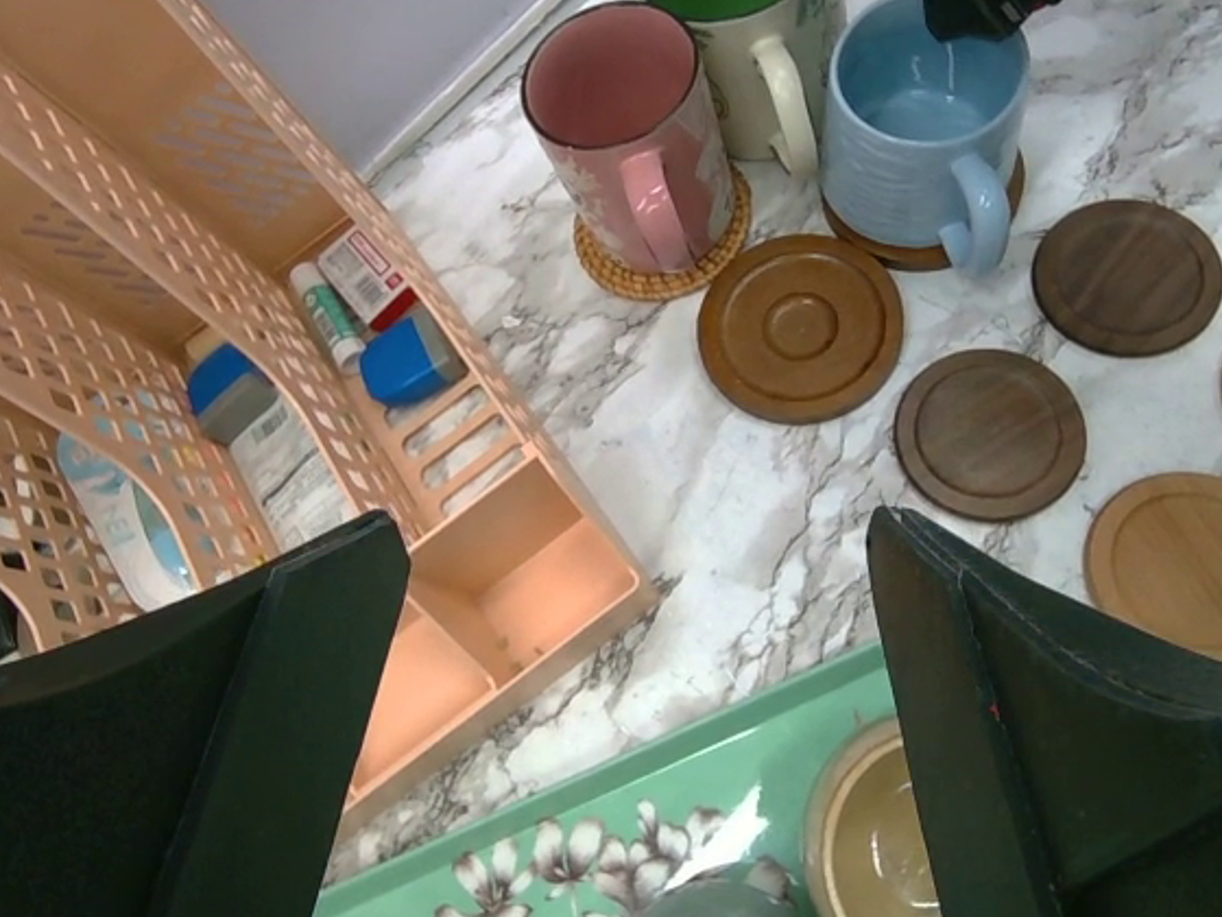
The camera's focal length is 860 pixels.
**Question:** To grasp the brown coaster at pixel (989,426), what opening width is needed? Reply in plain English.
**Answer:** 89 mm wide.

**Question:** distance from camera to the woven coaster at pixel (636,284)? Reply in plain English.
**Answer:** Depth: 492 mm.

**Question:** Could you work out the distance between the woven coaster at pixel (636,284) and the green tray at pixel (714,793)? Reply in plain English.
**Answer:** 272 mm or so.

